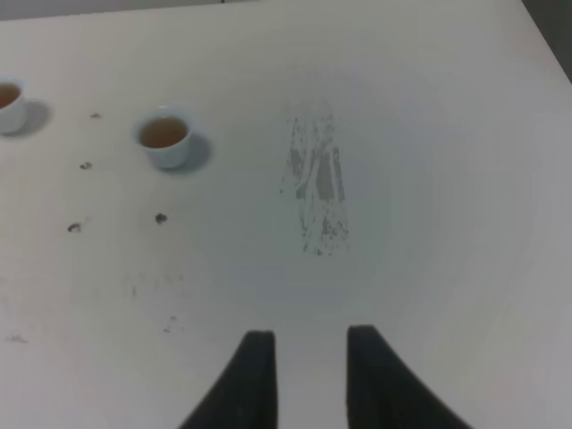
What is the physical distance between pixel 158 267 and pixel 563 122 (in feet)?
1.304

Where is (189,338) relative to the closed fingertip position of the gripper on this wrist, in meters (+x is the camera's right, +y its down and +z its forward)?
(-0.073, 0.057, 0.273)

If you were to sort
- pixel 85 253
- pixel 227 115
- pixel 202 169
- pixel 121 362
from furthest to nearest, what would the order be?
pixel 227 115
pixel 202 169
pixel 85 253
pixel 121 362

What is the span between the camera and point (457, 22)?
24.94 inches

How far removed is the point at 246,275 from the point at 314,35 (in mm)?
340

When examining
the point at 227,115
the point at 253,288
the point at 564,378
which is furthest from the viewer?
the point at 227,115

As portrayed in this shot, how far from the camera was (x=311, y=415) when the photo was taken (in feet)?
1.159

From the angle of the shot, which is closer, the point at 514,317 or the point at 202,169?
the point at 514,317

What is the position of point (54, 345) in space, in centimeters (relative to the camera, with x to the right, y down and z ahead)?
(-16.7, 9.2, 39.5)

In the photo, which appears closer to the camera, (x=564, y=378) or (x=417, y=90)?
(x=564, y=378)

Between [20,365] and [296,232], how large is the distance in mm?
227

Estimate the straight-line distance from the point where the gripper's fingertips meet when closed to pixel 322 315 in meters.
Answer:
0.283

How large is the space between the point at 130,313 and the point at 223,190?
137 mm

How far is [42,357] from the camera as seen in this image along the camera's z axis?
389mm

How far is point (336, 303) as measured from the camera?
1.330 feet

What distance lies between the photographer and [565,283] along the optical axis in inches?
16.01

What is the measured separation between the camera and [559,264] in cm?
41.8

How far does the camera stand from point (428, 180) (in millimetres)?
479

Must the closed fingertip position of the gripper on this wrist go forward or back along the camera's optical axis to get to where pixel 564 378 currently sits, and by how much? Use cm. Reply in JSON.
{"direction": "back", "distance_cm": 2.6}

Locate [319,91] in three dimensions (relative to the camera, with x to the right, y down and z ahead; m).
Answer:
(0.037, -0.133, 0.567)

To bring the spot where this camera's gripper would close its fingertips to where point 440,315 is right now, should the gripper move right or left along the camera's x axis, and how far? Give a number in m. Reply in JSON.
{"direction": "right", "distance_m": 0.109}

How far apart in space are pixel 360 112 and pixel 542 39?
0.775 feet

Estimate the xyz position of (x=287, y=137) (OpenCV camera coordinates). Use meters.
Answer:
(0.003, -0.079, 0.524)

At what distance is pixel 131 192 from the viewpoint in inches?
19.25

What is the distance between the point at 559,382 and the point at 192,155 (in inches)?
17.74

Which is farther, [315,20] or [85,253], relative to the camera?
[315,20]

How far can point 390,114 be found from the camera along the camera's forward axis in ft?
1.764
